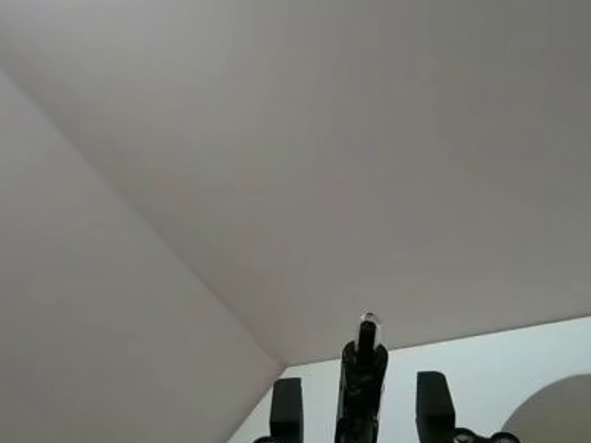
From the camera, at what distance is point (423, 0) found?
52.2 cm

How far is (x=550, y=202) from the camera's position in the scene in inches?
21.97

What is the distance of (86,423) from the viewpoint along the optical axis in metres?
0.868

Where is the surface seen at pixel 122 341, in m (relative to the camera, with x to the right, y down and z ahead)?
(-0.255, 0.178, 0.919)

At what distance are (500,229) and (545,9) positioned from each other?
238 mm

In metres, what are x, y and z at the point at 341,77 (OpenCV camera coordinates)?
(0.048, -0.148, 0.612)

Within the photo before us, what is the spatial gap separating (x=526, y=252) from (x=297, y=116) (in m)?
0.290

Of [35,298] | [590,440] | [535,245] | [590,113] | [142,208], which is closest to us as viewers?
[590,440]

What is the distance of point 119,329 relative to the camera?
3.026 ft

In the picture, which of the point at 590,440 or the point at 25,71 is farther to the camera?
the point at 25,71

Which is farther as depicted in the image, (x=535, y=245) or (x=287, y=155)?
(x=287, y=155)

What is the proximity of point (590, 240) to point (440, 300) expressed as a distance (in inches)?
8.74

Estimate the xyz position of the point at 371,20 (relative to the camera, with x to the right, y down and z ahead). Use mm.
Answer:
(72, -188, 557)

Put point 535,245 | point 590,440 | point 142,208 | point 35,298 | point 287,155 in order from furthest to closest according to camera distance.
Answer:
point 142,208 → point 35,298 → point 287,155 → point 535,245 → point 590,440

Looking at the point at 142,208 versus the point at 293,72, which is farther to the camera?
the point at 142,208

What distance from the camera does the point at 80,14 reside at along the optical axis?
2.597ft

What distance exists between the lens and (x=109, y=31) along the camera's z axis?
778 mm

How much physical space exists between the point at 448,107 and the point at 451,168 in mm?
70

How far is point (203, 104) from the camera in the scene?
757 mm

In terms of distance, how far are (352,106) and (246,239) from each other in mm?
325

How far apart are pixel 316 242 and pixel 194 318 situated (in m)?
0.296

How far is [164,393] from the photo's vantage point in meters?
0.932

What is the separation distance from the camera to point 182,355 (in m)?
0.959
